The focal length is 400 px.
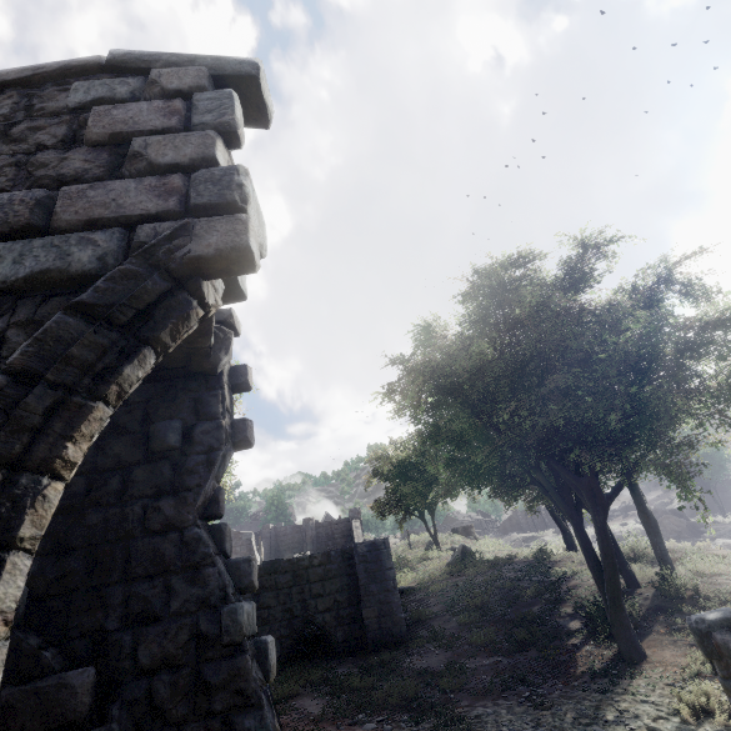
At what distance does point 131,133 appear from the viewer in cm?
262

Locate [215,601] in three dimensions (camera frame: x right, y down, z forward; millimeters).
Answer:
(-1530, 2409, 4175)

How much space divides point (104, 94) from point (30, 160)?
77 centimetres

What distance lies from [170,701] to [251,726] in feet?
2.63

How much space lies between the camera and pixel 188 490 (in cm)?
471

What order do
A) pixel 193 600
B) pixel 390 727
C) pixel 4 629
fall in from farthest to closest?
pixel 390 727 → pixel 193 600 → pixel 4 629

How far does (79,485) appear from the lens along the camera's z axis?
4.78m

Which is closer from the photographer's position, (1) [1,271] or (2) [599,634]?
(1) [1,271]

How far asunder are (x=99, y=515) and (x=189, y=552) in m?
1.18

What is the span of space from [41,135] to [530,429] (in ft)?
30.9

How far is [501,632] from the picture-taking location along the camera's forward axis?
11.4 metres

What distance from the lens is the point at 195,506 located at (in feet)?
15.3

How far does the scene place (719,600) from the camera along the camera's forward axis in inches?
403

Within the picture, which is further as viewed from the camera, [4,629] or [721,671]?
[721,671]

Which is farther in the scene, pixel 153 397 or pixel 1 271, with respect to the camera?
pixel 153 397

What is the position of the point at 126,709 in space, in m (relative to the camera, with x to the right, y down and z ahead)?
(-2.19, 3.15, 3.79)

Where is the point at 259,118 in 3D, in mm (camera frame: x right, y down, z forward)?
(-900, -2105, 3338)

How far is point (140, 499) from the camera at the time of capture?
184 inches

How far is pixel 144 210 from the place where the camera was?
7.38 ft

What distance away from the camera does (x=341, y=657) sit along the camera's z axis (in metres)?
13.0

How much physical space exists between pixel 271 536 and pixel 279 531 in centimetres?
89

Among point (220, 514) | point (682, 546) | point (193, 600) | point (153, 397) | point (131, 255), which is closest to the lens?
point (131, 255)

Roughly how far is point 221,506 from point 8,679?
222 cm
